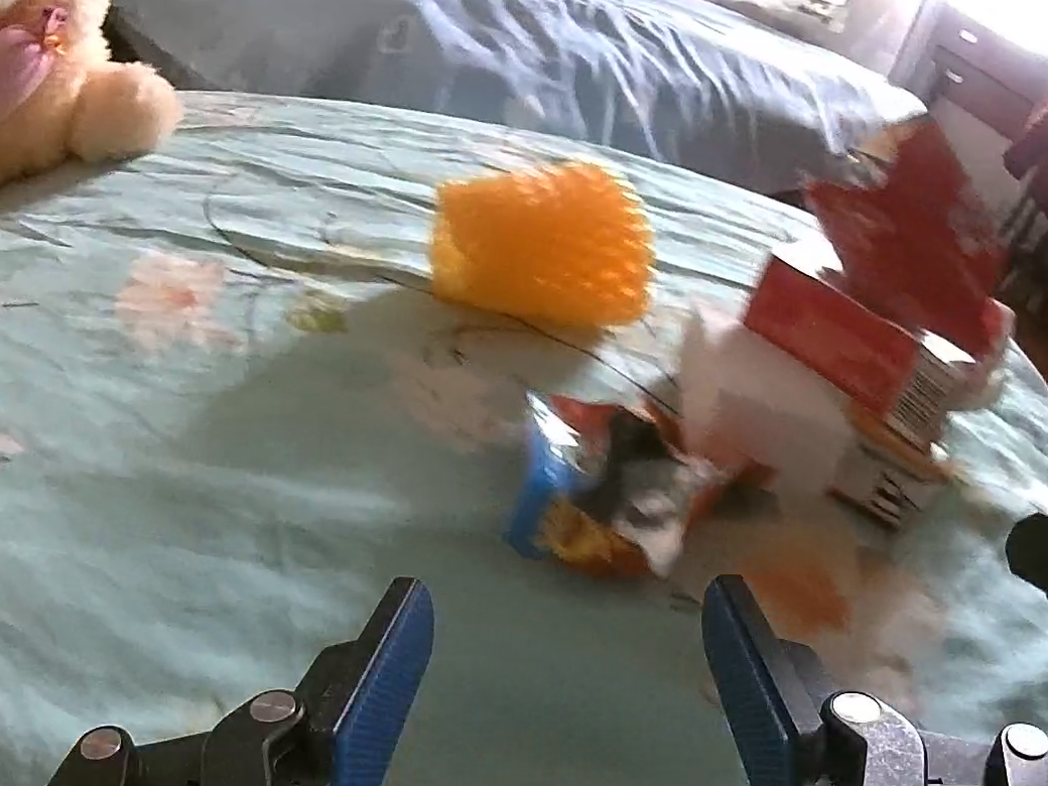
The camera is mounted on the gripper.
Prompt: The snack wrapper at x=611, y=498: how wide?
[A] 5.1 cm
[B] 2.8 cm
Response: A

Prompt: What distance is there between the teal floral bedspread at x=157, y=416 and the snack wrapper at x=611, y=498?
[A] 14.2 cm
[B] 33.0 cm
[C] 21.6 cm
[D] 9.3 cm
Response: A

